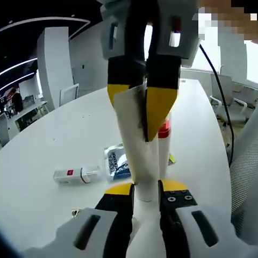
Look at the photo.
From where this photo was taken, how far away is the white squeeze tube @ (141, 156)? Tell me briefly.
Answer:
Around 10.0 cm.
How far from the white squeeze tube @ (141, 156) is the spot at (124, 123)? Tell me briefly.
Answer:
~3.7 cm
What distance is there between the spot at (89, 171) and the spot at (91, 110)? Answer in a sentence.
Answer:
I get 48.5 cm.
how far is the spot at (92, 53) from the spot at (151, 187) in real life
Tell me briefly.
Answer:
roughly 327.2 cm
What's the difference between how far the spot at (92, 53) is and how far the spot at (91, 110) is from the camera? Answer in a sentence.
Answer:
That's about 179.3 cm.
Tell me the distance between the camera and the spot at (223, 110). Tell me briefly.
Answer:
Somewhere near 112.4 cm.
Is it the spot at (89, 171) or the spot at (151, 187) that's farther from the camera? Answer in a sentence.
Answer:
It's the spot at (89, 171).
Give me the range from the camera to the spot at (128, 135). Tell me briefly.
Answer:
8.6 cm or so.
